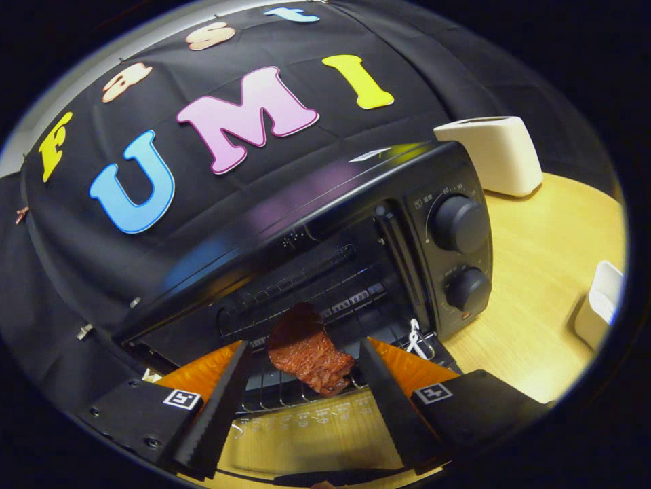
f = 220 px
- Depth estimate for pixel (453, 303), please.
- Approximately 14.3 cm.
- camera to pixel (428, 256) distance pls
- Approximately 12.7 cm.
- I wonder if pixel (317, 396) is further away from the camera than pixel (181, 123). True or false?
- False.
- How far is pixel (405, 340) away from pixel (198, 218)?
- Approximately 64.1 cm.
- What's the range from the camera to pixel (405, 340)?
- Approximately 16.9 cm.
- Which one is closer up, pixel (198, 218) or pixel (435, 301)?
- Pixel (435, 301).
